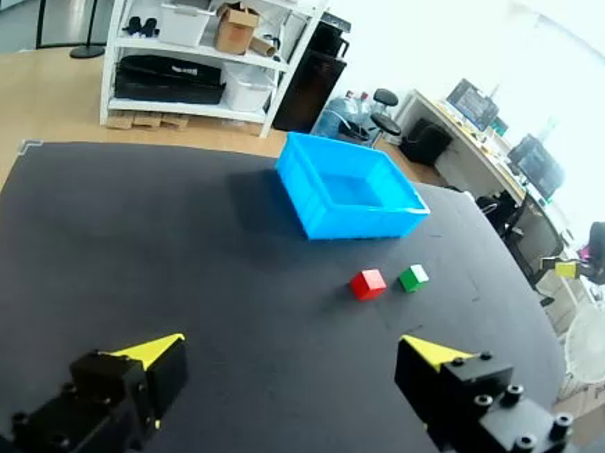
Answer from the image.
- Estimate the distance between the camera and the point at (271, 218). Use millimeters.
- 402 millimetres
- Is the point at (118, 158) at less than 200 millimetres from the camera? Return a boolean.
- False
- What's the front-to-back distance from the point at (350, 272) to the point at (299, 51), relative to the camera? Use millimeters.
- 1192 millimetres
- Of the point at (394, 428) and the point at (403, 123), which lies nearer to the camera?
- The point at (394, 428)
- Need depth of the point at (437, 93) from the camera. Use millimeters.
- 2703 millimetres
- Roughly how far is the point at (437, 93) from the point at (118, 158) in the actual scene? Use millimeters.
- 3229 millimetres
